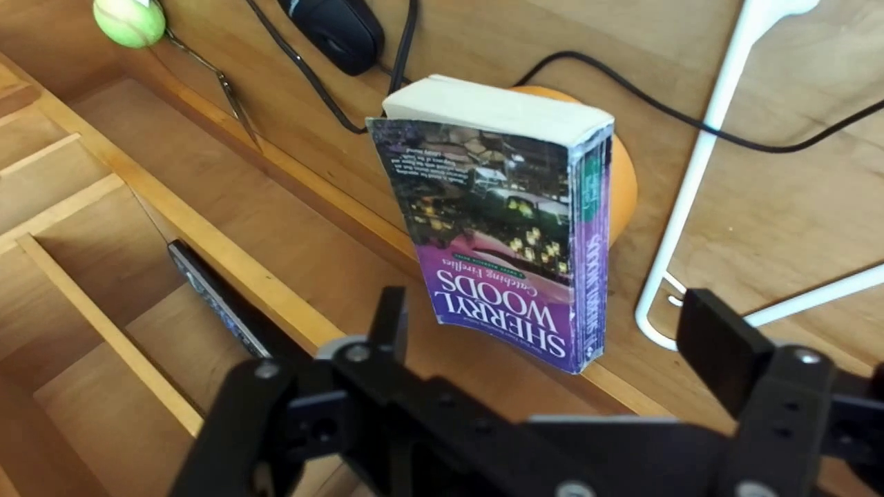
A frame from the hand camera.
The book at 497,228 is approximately 11.3 centimeters in width.
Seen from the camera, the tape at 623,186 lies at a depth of 27.6 centimeters.
